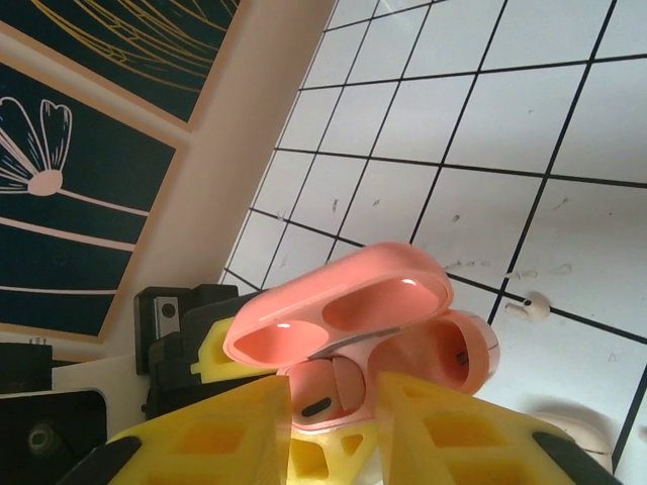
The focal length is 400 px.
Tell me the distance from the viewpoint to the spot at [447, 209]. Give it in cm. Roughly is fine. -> 37 cm
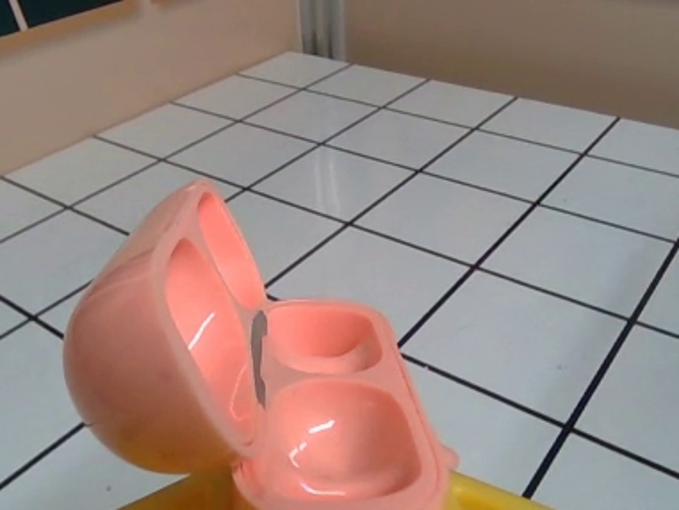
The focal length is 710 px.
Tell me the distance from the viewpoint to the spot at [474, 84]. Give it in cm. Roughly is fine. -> 80 cm
